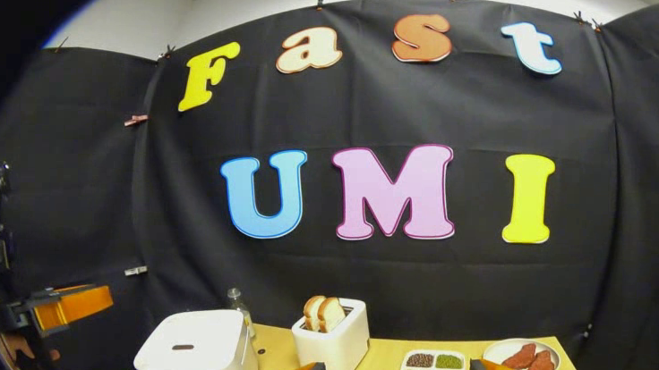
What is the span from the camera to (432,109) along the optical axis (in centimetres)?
84.3

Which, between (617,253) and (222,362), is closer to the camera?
(222,362)

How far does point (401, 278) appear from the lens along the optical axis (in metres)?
0.834

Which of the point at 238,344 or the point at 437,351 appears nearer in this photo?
the point at 238,344

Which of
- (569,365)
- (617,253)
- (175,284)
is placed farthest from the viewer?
(175,284)

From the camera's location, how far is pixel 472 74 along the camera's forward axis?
0.818 metres

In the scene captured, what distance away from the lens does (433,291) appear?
802 mm

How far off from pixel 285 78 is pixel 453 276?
95.3cm

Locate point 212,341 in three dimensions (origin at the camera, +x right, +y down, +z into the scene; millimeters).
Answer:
(-268, 345, 486)

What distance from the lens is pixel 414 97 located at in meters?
0.862

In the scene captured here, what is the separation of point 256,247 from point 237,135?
442mm

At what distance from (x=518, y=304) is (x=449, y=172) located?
21.62 inches

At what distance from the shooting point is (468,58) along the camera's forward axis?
825 millimetres

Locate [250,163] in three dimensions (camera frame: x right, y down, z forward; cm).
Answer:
(-27.2, -9.2, 96.6)

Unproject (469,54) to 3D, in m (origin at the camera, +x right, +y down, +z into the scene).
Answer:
(0.437, -0.547, 0.826)

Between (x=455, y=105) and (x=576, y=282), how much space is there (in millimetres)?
799

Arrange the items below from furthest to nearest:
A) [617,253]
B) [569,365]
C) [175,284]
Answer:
1. [175,284]
2. [617,253]
3. [569,365]

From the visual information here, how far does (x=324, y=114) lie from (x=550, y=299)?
1.039 m

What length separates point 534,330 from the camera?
2.240 feet

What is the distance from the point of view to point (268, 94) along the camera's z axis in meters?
0.974

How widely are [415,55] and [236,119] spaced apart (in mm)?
650

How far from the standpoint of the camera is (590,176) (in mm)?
671
